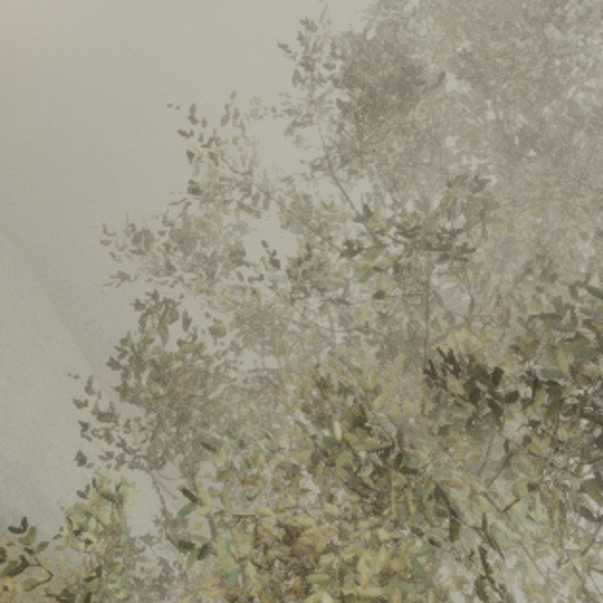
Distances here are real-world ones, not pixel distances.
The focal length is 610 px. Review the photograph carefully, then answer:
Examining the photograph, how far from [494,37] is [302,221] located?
3.92 m

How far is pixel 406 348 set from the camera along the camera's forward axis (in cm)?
917

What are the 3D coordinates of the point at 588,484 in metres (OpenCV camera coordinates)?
(2.20, 1.32, 5.25)

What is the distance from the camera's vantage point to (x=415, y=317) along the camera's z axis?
8.54 m

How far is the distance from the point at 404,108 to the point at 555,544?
504 centimetres

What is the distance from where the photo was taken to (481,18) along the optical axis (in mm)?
9364

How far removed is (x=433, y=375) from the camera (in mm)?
5271

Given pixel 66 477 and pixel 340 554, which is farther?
pixel 66 477

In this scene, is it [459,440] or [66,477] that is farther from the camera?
[66,477]

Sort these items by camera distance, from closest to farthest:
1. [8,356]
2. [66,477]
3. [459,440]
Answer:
[459,440] → [66,477] → [8,356]

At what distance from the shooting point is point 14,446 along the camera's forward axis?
2252 cm

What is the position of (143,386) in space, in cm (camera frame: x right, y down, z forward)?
(-255, 124, 1015)

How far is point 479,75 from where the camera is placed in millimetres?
8842

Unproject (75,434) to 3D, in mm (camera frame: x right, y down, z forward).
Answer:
(-10585, 5818, 29938)

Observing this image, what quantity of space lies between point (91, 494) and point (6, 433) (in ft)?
57.9

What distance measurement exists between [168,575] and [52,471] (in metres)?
10.4

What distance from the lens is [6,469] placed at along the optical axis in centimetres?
2047

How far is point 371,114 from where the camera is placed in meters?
8.10

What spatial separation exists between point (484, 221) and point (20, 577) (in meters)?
13.5

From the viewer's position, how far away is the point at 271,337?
562 inches

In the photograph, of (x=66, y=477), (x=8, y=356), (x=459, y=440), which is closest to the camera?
(x=459, y=440)
